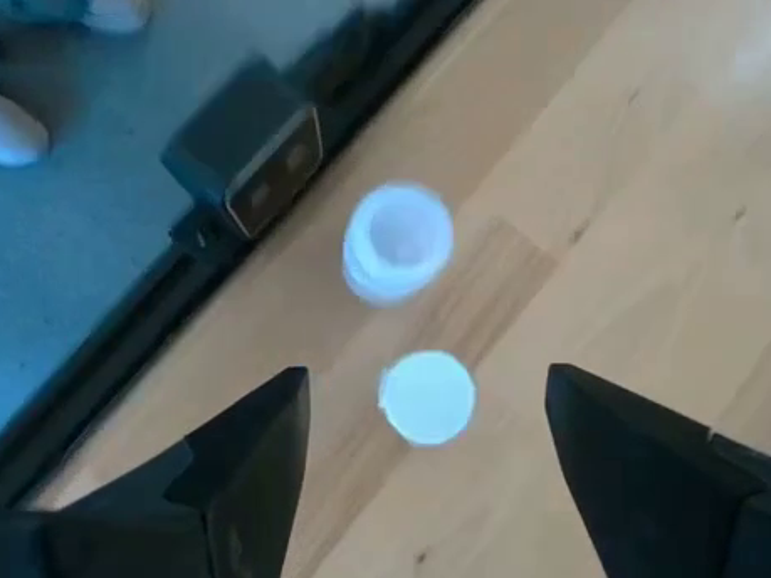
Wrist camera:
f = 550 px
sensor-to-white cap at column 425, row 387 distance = 15.6 cm
